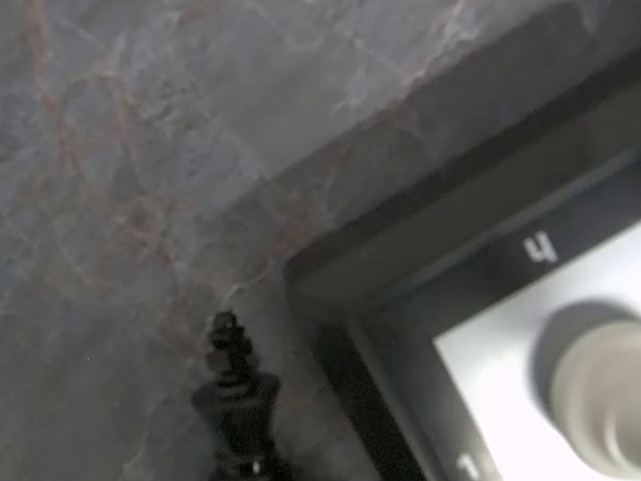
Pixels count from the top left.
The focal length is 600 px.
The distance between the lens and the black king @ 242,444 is nine centimetres.
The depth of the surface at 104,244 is nine centimetres.
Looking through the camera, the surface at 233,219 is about nine centimetres away.
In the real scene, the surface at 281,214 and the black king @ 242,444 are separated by three centimetres, point to point.
